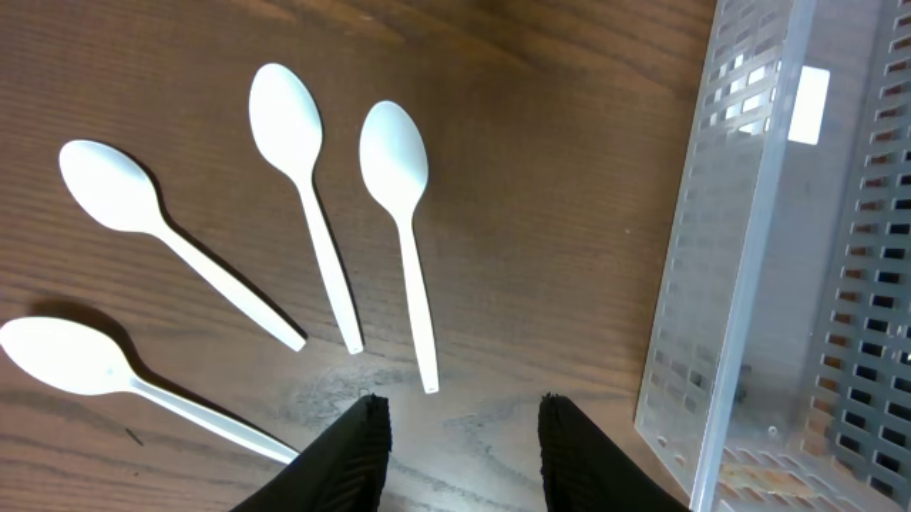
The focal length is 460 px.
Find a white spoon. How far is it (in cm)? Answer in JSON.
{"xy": [286, 125], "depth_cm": 25.9}
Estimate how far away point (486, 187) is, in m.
0.271
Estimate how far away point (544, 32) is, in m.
0.269
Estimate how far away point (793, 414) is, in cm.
29.1
